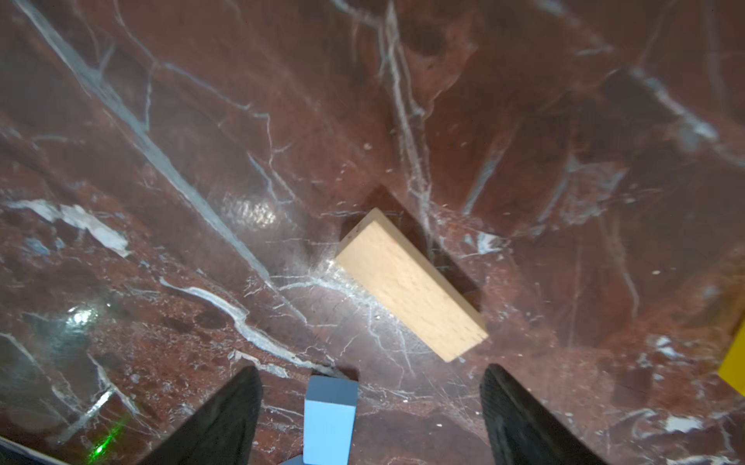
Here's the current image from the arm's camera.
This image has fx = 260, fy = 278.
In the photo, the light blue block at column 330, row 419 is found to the left of the gripper.
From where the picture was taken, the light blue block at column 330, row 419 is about 15 centimetres away.
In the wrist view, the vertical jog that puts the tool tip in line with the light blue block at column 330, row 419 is 7 centimetres down.
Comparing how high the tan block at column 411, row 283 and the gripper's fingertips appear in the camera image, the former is higher.
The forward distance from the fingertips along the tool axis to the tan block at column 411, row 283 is 3 centimetres.
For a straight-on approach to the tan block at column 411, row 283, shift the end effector 2 centimetres right and 2 centimetres up.
